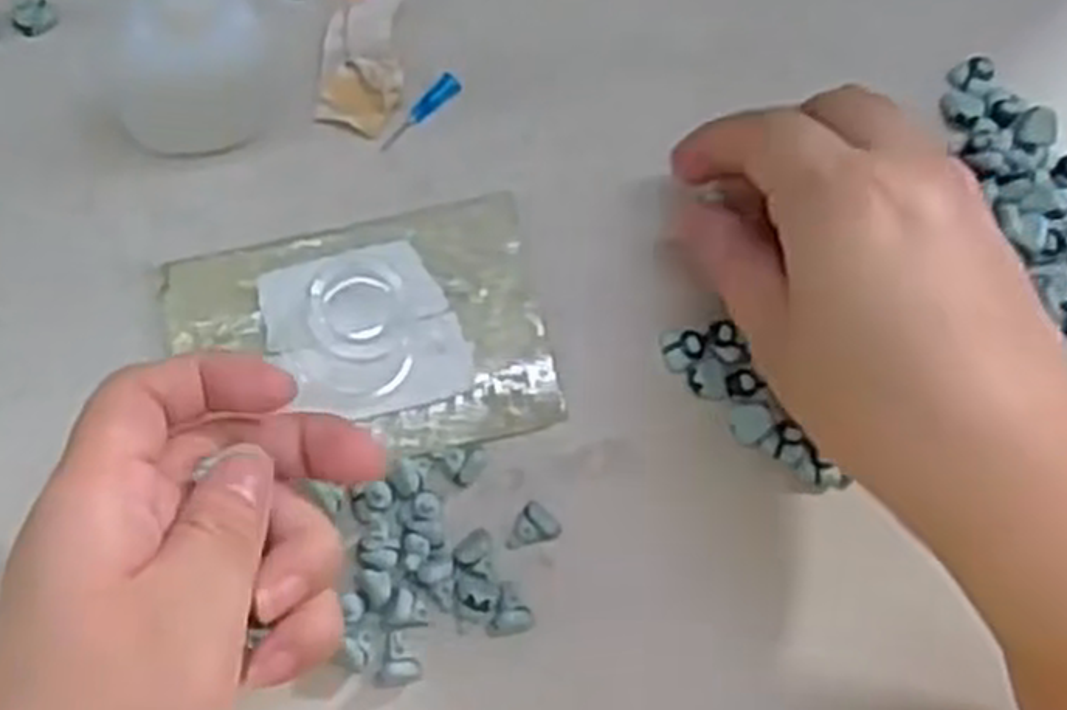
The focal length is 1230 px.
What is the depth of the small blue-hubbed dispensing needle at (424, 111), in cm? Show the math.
Endpoints: (391, 142), (458, 76)
Actual size ≈ 2.8 cm
Apparent size = √((458 - 391)² + (142 - 76)²) = 94 px
Distance = focal length · actual size / apparent size = 1230 · 2.8 / 94 = 36.6 cm
